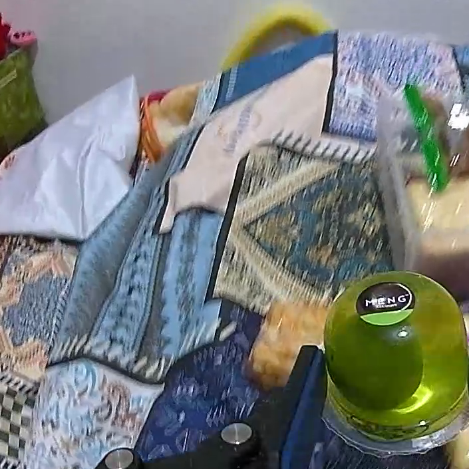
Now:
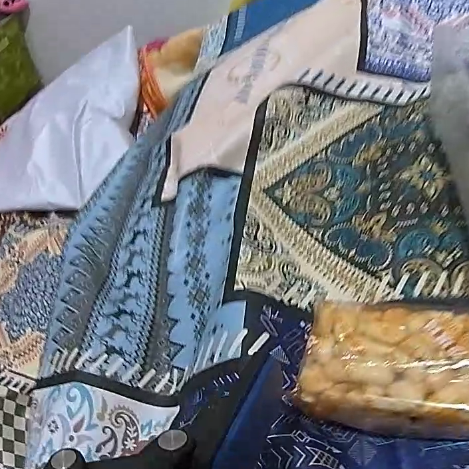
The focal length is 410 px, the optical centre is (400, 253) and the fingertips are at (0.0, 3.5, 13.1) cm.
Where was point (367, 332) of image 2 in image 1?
[306, 323]
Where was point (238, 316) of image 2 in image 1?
[214, 312]
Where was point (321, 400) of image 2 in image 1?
[267, 367]
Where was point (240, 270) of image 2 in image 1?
[218, 281]
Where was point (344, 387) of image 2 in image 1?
[284, 357]
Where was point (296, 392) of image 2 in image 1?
[249, 362]
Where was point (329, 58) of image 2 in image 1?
[300, 121]
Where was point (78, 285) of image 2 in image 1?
[89, 291]
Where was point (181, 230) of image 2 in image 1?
[175, 253]
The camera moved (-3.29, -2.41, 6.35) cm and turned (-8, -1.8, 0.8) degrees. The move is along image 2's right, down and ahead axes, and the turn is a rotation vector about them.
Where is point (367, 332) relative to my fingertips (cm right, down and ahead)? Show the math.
Match in image 1: (306, 323)
Lens distortion: small
With the camera's turn undone = (306, 323) rotated by (8, 1.8, -0.8) degrees = (321, 266)
Parallax in y = 266 - 332 = -66 px
Pixels from centre = 266 - 253 = 13 px
Depth = (focal length * move down - pixels from centre * move ahead) / parallax = (410 * (-2.41) - 13 * 6.35) / (-66) = (-988.1 - 82.55) / (-66) = -1070.65 / (-66) = 16.2 cm
Right of the camera = (x - centre x) * depth / focal length = (367 - 400) * 16.2 / 410 = -1.3 cm
Down from the camera = (y - centre y) * depth / focal length = (332 - 253) * 16.2 / 410 = 3.1 cm
From the fingertips = (right, down, depth) - fingertips = (-1.3, 3.1, 16.2) - (0.0, 3.5, 13.1) = (-1.3, -0.4, 3.1) cm
Between the fingers? no
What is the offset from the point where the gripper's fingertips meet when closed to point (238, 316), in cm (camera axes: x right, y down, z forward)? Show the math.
Match in image 1: (214, 312)
Lens distortion: significant, but it mostly cancels in the depth
With the camera's turn undone = (214, 312) rotated by (8, 1.8, -0.8) degrees = (232, 256)
Parallax in y = 256 - 316 = -60 px
Pixels from centre = 256 - 253 = 3 px
Depth = (focal length * move down - pixels from centre * move ahead) / parallax = (410 * (-2.41) - 3 * 6.35) / (-60) = (-988.1 - 19.05) / (-60) = -1007.15 / (-60) = 16.8 cm
Right of the camera: about -7.1 cm
Down from the camera: about 2.8 cm
From the fingertips = (right, down, depth) - fingertips = (-7.1, 2.8, 16.8) - (0.0, 3.5, 13.1) = (-7.1, -0.7, 3.7) cm
Between the fingers? no
